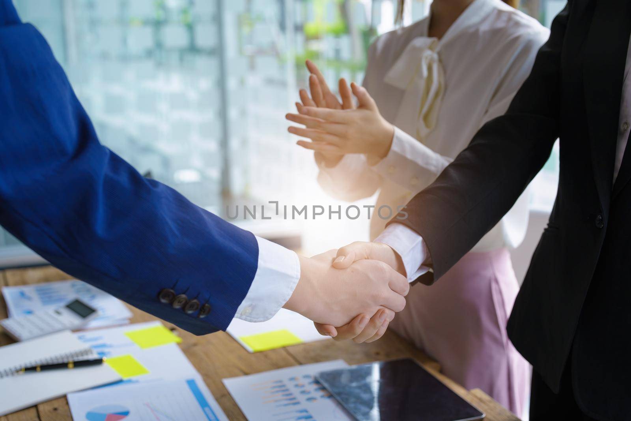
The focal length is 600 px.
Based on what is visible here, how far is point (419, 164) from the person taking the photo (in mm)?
1332

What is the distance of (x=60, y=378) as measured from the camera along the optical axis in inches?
45.7

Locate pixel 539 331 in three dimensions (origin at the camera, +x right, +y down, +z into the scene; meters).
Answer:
(0.40, 0.21, 1.05)

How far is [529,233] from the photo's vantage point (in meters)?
2.14

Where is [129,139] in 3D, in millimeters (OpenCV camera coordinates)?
(-991, -379, 3172)

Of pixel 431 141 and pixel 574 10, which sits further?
pixel 431 141

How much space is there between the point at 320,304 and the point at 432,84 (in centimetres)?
71

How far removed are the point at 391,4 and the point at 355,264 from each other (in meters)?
2.72

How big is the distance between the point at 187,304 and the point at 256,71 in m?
2.82

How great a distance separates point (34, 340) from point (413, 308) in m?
0.91

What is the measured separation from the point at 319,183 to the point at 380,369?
608 mm

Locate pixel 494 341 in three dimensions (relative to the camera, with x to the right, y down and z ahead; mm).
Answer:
(433, 317, 1443)

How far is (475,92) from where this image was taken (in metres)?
1.41

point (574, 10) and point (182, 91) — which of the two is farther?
point (182, 91)

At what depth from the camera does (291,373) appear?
1.22 meters

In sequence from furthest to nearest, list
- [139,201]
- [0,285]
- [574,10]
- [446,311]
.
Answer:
[0,285] → [446,311] → [574,10] → [139,201]

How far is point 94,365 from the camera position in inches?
48.0

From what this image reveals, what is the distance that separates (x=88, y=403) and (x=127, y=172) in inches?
19.7

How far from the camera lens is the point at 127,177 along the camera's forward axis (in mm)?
792

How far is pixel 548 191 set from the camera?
2240 millimetres

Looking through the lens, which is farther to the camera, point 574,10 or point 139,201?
point 574,10

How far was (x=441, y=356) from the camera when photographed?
1.44 meters

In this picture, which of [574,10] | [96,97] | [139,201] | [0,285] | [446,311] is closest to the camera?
[139,201]
